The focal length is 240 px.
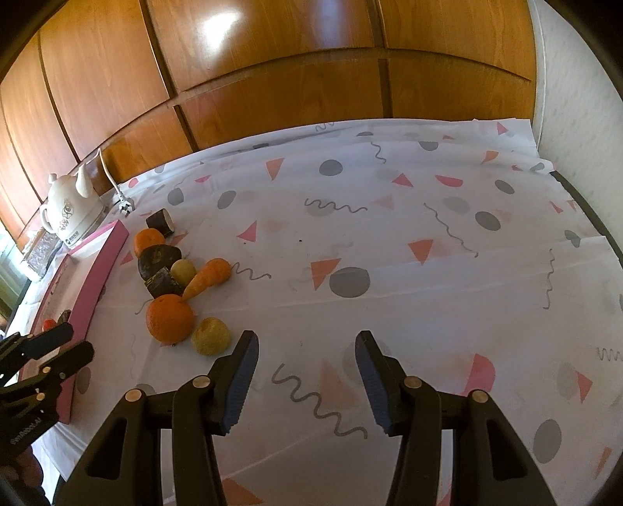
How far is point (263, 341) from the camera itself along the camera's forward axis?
15.6 centimetres

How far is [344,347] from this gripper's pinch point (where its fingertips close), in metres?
0.03

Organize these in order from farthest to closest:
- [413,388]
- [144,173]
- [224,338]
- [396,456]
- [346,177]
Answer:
[144,173] > [346,177] > [224,338] > [396,456] > [413,388]

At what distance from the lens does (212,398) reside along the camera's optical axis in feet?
0.23

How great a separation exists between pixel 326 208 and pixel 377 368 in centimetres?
18.6

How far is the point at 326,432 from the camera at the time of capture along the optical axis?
0.11 meters

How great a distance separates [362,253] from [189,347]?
0.513 ft

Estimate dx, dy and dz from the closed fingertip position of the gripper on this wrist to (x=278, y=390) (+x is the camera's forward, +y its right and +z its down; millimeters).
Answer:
(2, -17, 35)

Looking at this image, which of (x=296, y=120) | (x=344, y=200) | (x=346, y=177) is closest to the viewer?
(x=344, y=200)

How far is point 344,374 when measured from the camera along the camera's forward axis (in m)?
0.13

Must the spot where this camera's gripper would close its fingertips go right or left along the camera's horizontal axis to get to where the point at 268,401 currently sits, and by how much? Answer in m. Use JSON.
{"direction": "left", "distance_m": 0.024}

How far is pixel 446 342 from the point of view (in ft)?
0.42

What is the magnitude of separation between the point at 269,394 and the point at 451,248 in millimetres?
180

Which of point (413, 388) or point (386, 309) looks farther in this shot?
point (386, 309)

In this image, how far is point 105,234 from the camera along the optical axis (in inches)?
11.36

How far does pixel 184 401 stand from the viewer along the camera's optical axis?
0.06 metres

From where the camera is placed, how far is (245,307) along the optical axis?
0.585ft

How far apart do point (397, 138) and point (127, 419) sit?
0.43 m

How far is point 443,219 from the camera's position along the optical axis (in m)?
0.20

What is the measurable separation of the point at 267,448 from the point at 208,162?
43.8cm

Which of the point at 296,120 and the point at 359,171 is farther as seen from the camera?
the point at 296,120

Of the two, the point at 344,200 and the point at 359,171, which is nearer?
the point at 344,200

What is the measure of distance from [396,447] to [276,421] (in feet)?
0.23

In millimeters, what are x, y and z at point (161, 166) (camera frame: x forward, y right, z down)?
(401, -303, -221)

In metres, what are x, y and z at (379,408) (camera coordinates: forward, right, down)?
(0.073, 0.026, 0.049)

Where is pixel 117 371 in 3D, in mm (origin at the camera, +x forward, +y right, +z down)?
(150, -168, 89)

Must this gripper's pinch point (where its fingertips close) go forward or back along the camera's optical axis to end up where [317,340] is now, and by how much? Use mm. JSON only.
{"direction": "forward", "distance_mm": 21}
